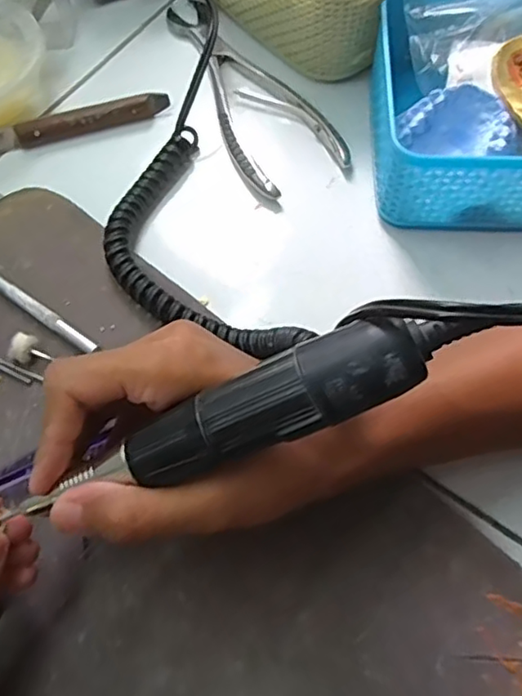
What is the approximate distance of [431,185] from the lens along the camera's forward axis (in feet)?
1.033

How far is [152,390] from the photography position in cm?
22.2

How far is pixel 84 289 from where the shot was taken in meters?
0.339

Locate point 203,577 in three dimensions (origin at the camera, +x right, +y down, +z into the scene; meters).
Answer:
(-0.027, 0.102, 0.285)

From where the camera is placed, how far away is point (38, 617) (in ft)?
0.896

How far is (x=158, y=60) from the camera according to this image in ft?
1.338

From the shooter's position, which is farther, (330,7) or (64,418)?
(330,7)

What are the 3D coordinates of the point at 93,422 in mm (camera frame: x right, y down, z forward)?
(-77, 33, 277)

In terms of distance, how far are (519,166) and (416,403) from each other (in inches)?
5.37

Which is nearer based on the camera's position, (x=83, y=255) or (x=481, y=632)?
(x=481, y=632)

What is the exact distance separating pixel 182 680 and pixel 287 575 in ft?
0.199

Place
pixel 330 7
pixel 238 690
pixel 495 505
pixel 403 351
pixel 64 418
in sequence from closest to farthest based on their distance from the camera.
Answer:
1. pixel 403 351
2. pixel 64 418
3. pixel 238 690
4. pixel 495 505
5. pixel 330 7

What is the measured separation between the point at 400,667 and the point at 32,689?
15.3 centimetres

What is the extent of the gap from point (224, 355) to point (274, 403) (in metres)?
0.042

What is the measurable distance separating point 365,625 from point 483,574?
55 millimetres

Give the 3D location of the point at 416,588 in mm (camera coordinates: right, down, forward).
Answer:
(67, 103, 280)

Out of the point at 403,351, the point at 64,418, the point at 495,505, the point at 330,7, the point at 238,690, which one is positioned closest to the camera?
the point at 403,351

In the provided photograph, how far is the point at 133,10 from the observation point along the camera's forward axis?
438 mm

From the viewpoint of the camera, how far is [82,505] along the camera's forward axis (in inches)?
8.44

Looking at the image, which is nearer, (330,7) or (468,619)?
(468,619)

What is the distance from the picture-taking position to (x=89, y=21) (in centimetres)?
43.2

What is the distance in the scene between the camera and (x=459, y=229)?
34.7 cm

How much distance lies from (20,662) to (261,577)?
0.108m
